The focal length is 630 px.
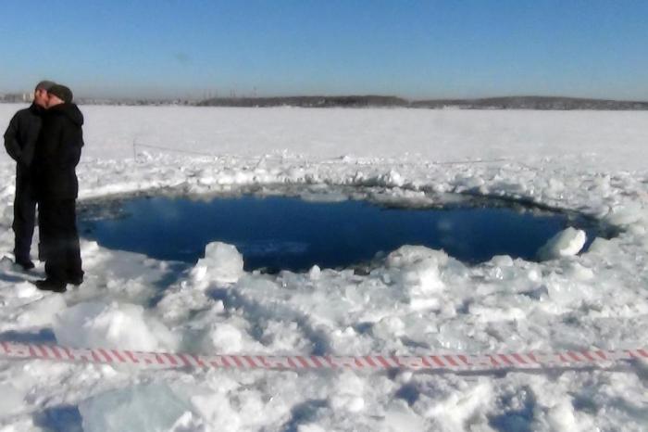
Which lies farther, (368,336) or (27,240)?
(27,240)

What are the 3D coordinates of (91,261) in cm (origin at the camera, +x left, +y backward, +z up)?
(207, -557, -41)

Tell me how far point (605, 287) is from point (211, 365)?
10.2 feet

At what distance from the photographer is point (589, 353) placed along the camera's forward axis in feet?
11.4

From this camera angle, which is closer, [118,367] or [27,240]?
[118,367]

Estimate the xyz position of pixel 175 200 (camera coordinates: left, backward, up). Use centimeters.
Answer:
(223, -942, 23)

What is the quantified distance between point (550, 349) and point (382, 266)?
2.15 metres

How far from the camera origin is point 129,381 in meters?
3.23

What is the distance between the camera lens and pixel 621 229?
23.1 ft

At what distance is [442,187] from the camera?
34.2 ft

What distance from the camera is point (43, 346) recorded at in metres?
3.47

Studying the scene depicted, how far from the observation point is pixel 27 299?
4426 mm

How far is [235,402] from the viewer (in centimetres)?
304

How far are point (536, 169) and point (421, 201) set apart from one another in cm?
541

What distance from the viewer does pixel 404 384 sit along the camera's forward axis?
3266 millimetres

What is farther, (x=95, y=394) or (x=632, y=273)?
(x=632, y=273)

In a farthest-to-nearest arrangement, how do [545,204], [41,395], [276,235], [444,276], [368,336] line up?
[545,204], [276,235], [444,276], [368,336], [41,395]

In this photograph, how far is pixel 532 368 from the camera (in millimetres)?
3406

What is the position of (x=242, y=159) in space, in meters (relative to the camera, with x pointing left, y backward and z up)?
(1.93, -14.78, 1.32)

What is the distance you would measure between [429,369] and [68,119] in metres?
2.86

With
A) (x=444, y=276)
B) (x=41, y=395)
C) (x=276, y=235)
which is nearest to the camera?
(x=41, y=395)

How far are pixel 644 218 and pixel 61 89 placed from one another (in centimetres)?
616

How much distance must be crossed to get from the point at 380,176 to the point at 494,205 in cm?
257
